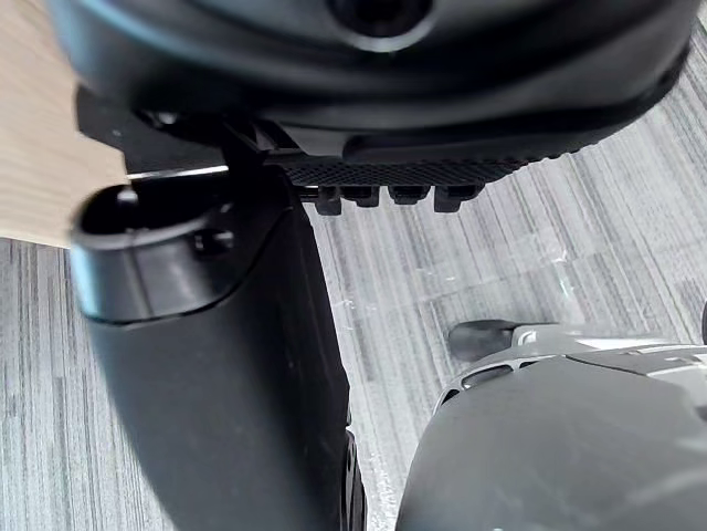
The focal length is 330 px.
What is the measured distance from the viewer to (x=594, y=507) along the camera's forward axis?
0.288 feet

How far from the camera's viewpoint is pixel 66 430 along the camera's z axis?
743mm

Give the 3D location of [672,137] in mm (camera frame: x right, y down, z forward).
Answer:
(523, -222, 550)

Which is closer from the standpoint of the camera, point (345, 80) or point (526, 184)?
point (345, 80)

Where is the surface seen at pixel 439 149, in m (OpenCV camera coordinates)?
(0.016, -0.024, 0.067)

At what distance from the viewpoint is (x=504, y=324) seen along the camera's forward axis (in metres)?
0.520

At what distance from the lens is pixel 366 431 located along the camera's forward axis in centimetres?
58.2

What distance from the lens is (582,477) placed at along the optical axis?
0.326 ft

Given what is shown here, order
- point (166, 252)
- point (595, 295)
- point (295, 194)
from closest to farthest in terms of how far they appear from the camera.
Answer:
point (166, 252) → point (295, 194) → point (595, 295)

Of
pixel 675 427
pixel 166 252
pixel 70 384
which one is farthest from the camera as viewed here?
pixel 70 384

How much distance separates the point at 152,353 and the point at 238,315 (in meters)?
0.015

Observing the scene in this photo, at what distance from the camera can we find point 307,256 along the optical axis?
68 millimetres

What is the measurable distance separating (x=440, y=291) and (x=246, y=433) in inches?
22.42

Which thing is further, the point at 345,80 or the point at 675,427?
the point at 675,427

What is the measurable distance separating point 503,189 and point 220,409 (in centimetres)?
63.9

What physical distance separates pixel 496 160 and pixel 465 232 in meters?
0.553

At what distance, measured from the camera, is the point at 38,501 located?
73.4 centimetres

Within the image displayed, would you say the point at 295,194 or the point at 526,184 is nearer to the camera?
the point at 295,194

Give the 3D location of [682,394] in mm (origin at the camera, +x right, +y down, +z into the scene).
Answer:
(122, 47, 124)

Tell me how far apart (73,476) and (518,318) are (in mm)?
990

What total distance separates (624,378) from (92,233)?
0.156 m

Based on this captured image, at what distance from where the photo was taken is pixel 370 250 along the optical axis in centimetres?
63.4

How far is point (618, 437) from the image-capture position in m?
0.110
